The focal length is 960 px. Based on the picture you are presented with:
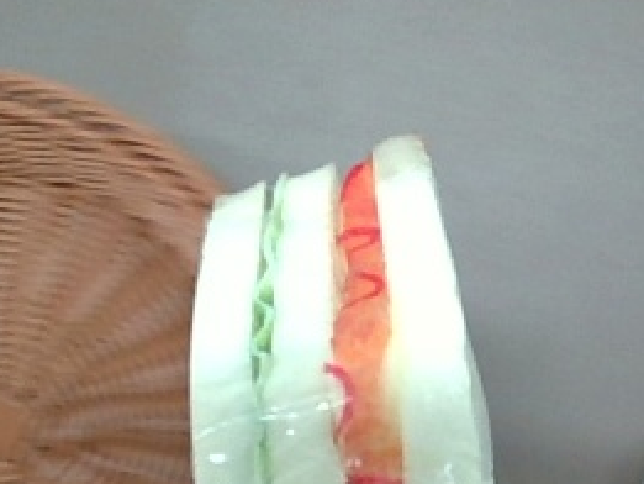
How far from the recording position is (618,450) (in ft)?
1.379

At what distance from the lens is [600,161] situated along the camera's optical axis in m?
0.426

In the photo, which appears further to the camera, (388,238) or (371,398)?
(388,238)

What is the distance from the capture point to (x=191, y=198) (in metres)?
0.385

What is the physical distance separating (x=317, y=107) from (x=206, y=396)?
0.946ft

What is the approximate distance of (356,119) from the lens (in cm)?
43.8

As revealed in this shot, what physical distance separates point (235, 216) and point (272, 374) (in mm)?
47

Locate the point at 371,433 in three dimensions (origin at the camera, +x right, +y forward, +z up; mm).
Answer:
(8, 150, -30)

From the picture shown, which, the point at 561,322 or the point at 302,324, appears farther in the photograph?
the point at 561,322

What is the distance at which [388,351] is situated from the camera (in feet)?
0.521

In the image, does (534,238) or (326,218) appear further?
(534,238)

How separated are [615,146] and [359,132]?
0.114 metres

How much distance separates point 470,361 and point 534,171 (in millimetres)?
283

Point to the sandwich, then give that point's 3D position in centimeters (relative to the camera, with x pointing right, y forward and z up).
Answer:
(339, 477), at (0.3, 14.6, -3.7)

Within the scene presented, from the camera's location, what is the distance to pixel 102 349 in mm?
430

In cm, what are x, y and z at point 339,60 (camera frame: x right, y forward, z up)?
(0.9, 43.9, 7.8)

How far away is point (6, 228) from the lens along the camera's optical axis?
43.7 cm

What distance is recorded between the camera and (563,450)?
42.3 cm
